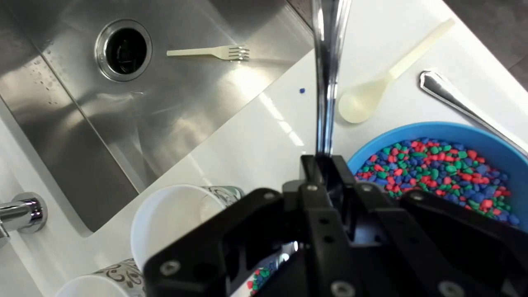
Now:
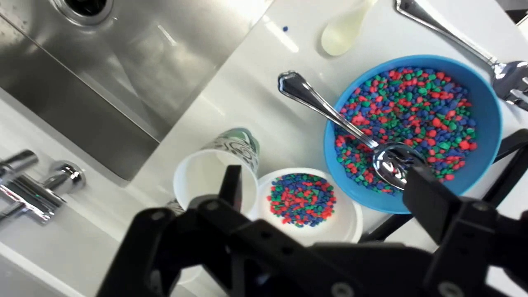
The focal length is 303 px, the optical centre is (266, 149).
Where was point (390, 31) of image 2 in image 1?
[412, 108]
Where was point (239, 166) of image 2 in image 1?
moved
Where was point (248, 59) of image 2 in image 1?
[259, 114]
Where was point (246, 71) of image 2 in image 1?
[253, 126]
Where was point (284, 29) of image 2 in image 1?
[301, 90]
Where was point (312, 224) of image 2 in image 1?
out of view
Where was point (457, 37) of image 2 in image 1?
[487, 125]
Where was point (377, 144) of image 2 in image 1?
hidden
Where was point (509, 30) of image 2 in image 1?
out of view
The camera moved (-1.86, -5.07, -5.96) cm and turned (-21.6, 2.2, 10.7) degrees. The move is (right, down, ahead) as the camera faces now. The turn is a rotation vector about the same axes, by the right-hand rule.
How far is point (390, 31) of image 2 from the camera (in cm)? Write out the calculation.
Same point in image 1: (412, 108)
Lens distortion: small
With the camera's turn undone = (412, 108) rotated by (21.6, -2.2, -10.7) degrees = (396, -49)
Parallax in y = -49 - 31 = -80 px
Pixels from centre = -49 - 149 = -198 px
Depth = (focal length × move down - pixels from centre × move ahead) / parallax = (303 × (-5.07) - (-198) × (-5.96)) / (-80) = (-1536.21 - 1180.08) / (-80) = -2716.29 / (-80) = 34.0 cm
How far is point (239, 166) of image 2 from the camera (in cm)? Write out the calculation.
Same point in image 1: it moved, so can't triangulate
Depth by eye ≈ 15.1 cm
